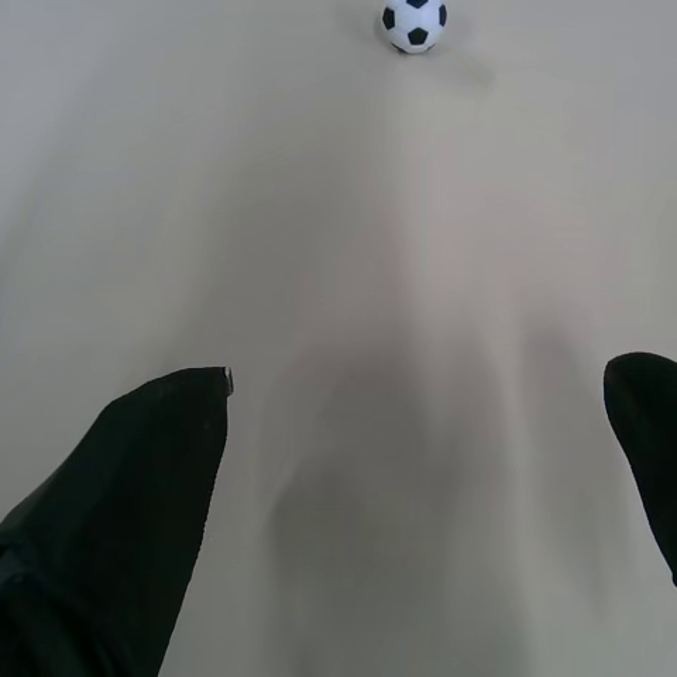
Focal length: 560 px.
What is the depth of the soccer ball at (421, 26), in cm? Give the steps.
Physical span ≈ 2.0 cm
Edge pixels: (384, 26), (444, 26)
Span in pixels = 444 - 384 = 60 px
Depth = focal length * physical span / span in pixels = 560 * 2.0 / 60 = 18.7 cm
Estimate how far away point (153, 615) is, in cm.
6.8
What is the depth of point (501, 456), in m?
0.13
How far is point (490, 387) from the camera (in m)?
0.14
